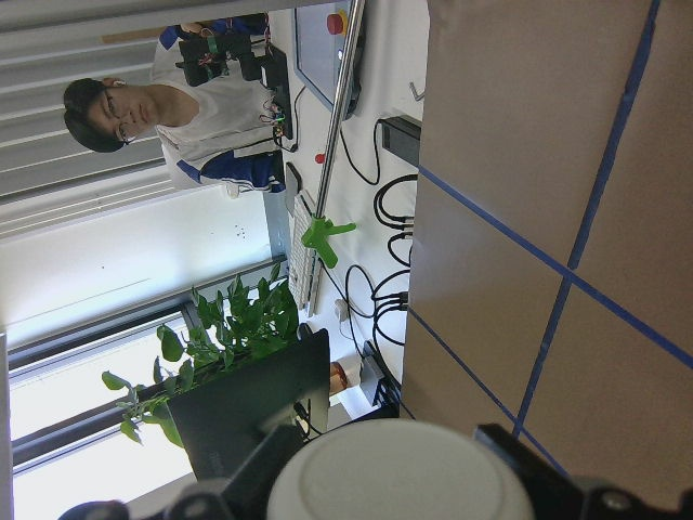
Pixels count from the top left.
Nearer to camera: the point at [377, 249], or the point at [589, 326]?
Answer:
The point at [589, 326]
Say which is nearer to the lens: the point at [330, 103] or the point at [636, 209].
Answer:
The point at [636, 209]
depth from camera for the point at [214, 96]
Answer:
~56.0 in
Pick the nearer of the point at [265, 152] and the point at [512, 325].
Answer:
The point at [512, 325]
